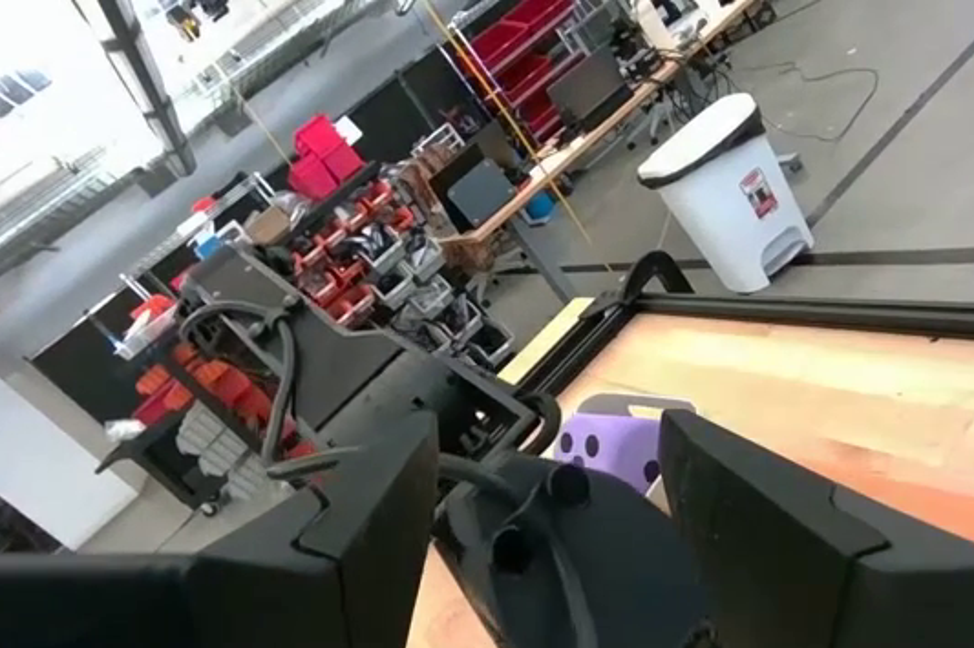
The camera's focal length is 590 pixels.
Would a 70 cm advance of the TCP along its approach vector fall short of the purple die seen at <605, 448>?

No.

Horizontal alignment with the purple die seen at <605, 448> requires moving which way, left or right?

right

